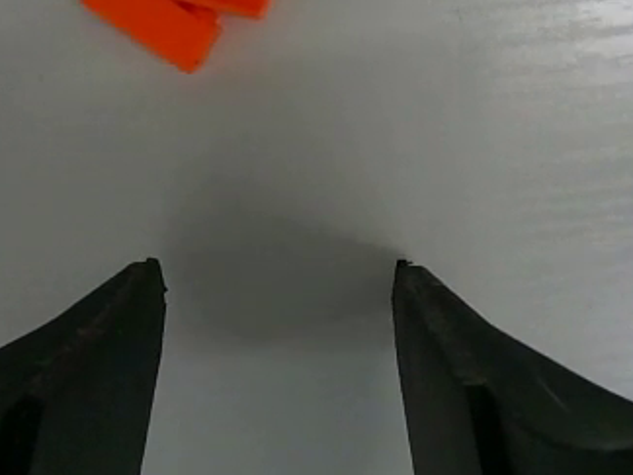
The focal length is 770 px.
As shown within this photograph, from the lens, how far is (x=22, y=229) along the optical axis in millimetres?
157

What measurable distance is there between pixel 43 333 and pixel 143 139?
0.175 feet

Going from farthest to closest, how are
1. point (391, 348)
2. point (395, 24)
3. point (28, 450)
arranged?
point (391, 348), point (395, 24), point (28, 450)

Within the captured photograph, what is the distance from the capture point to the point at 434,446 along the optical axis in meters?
0.100

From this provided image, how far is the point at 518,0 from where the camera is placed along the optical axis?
13.3cm

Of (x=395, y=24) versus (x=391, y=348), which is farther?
(x=391, y=348)

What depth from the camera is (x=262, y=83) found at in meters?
0.142

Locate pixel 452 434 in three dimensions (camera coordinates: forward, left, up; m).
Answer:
(0.087, -0.015, -0.022)

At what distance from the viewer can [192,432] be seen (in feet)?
0.556

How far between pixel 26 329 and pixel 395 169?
8.6 centimetres

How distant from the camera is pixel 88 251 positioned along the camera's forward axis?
15.8 cm

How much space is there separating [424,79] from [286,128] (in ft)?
0.090

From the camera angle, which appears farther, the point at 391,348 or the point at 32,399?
the point at 391,348

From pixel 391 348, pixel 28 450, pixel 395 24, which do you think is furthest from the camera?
pixel 391 348

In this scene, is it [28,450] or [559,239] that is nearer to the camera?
[28,450]

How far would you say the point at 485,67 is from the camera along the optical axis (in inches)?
5.41

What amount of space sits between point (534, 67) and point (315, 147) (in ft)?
0.140

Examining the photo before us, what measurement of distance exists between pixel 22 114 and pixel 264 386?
0.244 feet

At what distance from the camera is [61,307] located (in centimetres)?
16.3

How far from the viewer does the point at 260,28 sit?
139 millimetres

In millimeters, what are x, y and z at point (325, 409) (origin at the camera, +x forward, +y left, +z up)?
(164, -2, -36)

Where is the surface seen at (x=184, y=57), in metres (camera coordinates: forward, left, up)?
(0.136, 0.024, 0.032)
